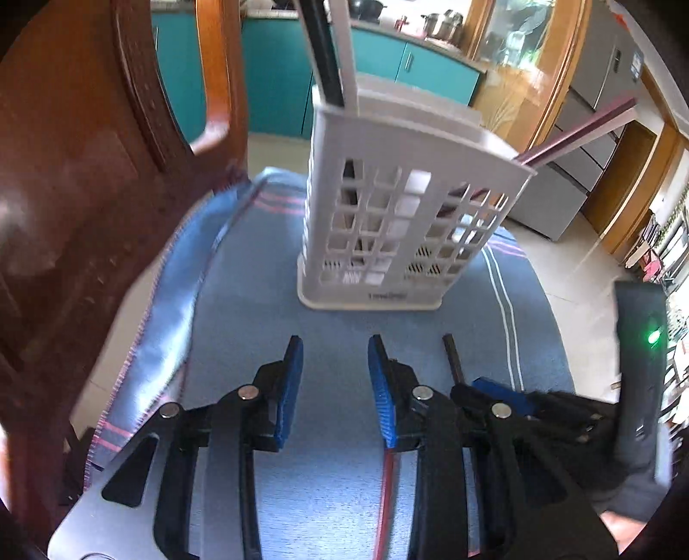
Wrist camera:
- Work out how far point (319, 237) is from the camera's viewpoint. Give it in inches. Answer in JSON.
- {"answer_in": 6.7}
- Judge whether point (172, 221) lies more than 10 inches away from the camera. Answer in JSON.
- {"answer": false}
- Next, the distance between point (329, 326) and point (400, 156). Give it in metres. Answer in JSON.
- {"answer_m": 0.138}
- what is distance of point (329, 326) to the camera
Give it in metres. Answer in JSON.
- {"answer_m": 0.210}
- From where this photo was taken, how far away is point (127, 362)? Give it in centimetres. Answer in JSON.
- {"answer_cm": 14.4}
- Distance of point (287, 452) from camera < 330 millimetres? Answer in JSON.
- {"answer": true}
